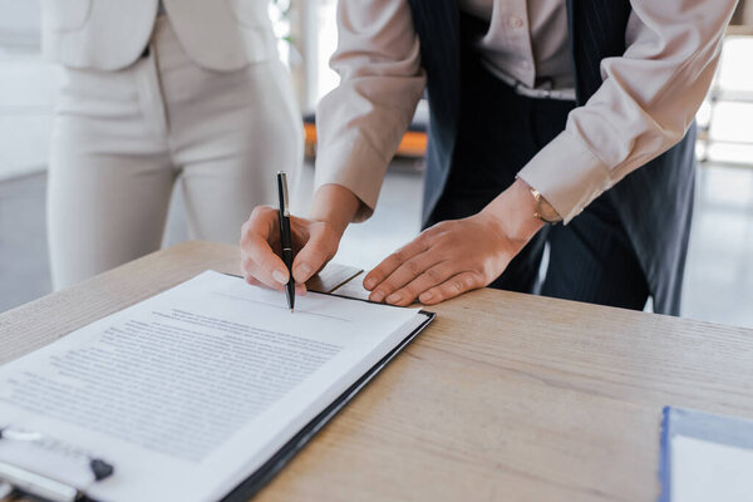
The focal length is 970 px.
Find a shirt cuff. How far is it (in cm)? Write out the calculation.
Pixel: (567, 175)
Edges: (535, 156), (599, 195)
Size in pixels = sqrt((599 - 535)^2 + (195 - 156)^2) = 75 px
Physical size: about 7.6 cm
Distance = focal length * physical size / size in pixels = 970 * 7.6 / 75 = 98.3 cm
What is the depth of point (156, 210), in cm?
124.4
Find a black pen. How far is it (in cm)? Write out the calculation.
Pixel: (286, 237)
Edges: (280, 171), (291, 313)
Size in pixels = sqrt((291 - 280)^2 + (313 - 171)^2) = 142 px
Physical size: about 13.2 cm
Distance = focal length * physical size / size in pixels = 970 * 13.2 / 142 = 90.2 cm
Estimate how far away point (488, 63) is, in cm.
117.4
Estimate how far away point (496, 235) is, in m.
0.985
